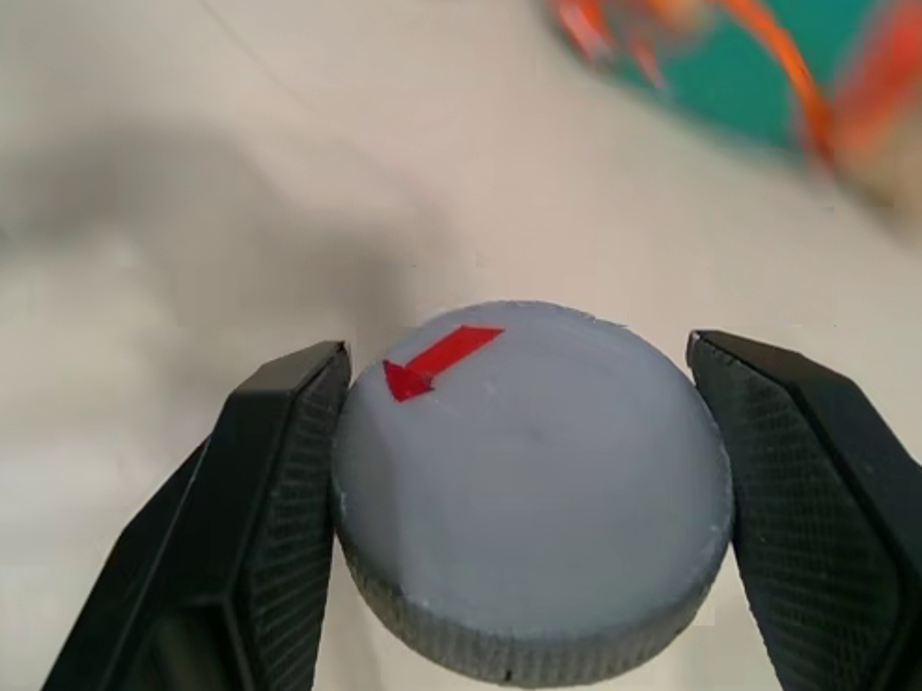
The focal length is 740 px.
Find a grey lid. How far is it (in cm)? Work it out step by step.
Location: (536, 507)
Opposite edges: (336, 493), (730, 493)
Apparent span = 730 - 336 = 394 px
True span ≈ 4.5 cm
Distance = focal length × true span / apparent span = 740 × 4.5 / 394 = 8.5 cm
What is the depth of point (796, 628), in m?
0.072
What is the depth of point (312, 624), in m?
0.076
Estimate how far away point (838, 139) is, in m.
0.462
